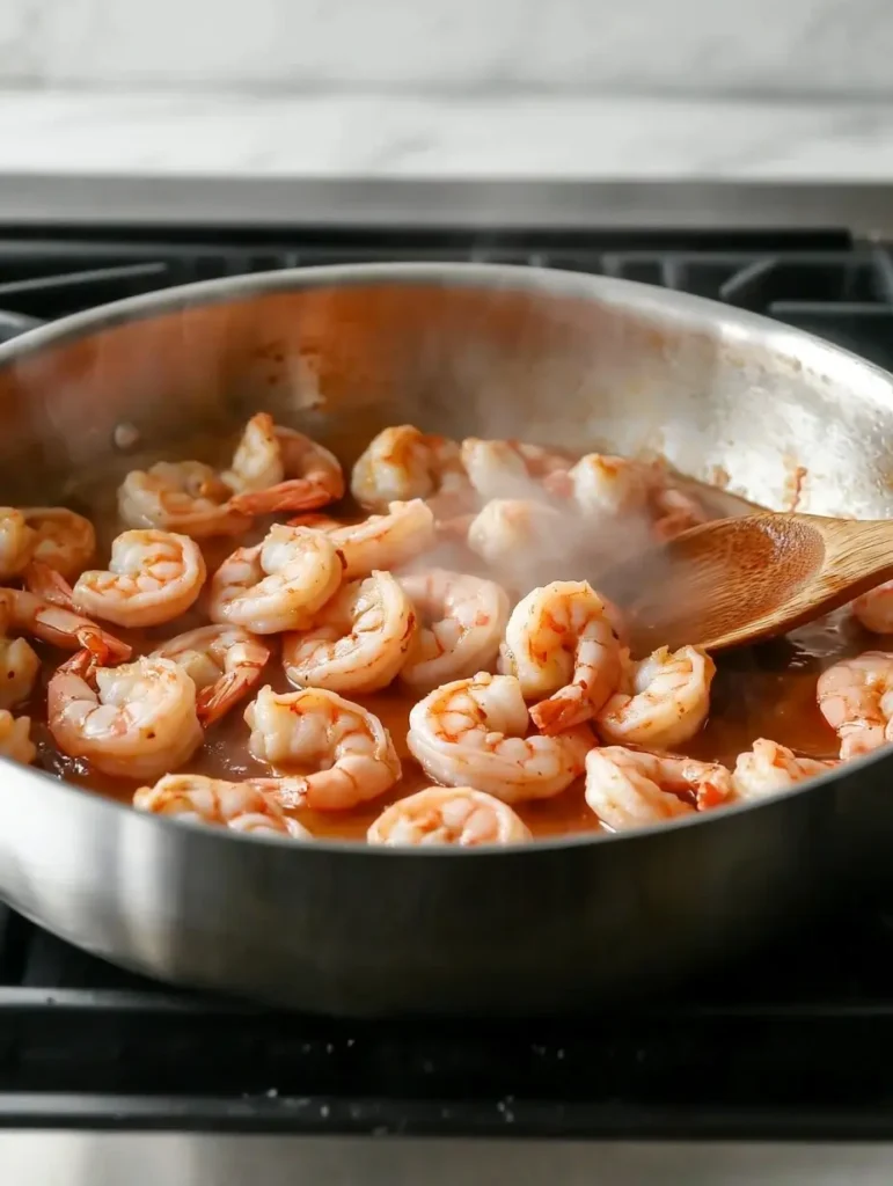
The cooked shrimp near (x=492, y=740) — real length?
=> 52 millimetres
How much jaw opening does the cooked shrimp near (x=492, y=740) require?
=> 33 millimetres
